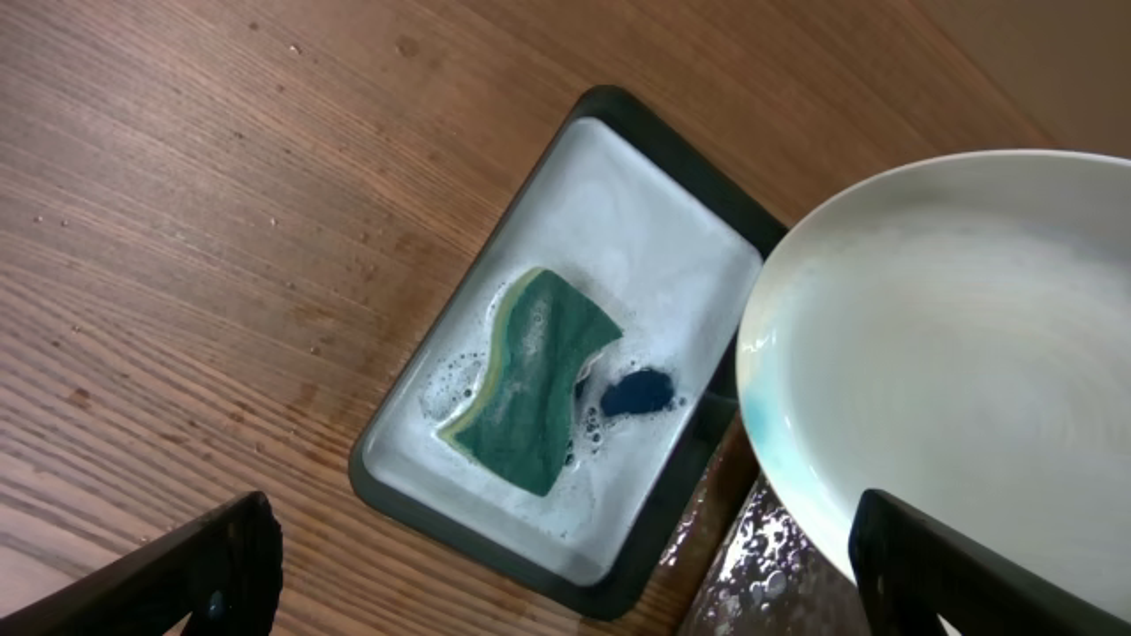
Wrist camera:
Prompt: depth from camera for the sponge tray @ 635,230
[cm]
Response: approximately 37 centimetres

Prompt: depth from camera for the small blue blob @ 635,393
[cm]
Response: approximately 37 centimetres

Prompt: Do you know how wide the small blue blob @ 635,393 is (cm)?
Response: approximately 3 centimetres

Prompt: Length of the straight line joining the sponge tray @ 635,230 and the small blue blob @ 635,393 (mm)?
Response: approximately 105 millimetres

